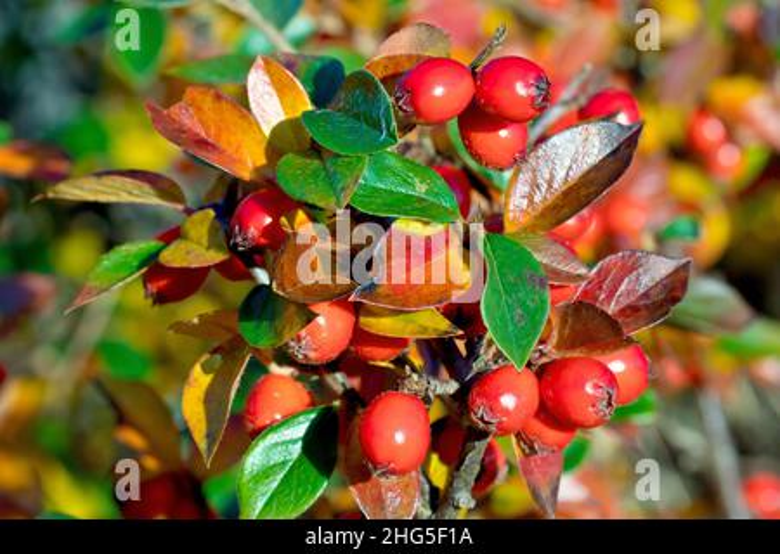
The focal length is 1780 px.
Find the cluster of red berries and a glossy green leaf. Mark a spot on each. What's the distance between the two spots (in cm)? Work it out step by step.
Cluster of red berries: pixel (479, 103), depth: about 21.9 cm
Glossy green leaf: pixel (513, 296), depth: about 20.9 cm
Gap across the image: about 2.4 cm
Depth gap = 21.9 - 20.9 = 1.0 cm
Total distance = sqrt(gap across the image^2 + depth gap^2) = sqrt(2.4^2 + 1.0^2) = 2.6 cm
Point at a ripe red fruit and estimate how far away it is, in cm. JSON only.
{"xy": [396, 433], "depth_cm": 21.2}
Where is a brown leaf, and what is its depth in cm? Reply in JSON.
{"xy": [567, 173], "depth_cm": 22.2}
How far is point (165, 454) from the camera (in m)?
0.265
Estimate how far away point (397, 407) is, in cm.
21.3
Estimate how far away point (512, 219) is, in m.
0.223
